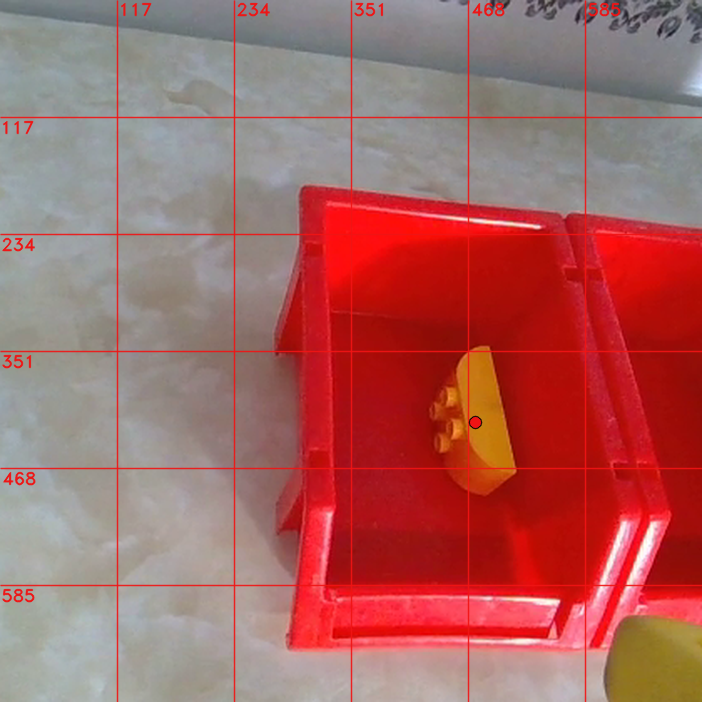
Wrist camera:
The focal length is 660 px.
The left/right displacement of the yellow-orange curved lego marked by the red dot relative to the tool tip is 8.6 centimeters right.
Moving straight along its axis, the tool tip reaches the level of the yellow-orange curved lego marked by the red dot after 19.0 centimeters.
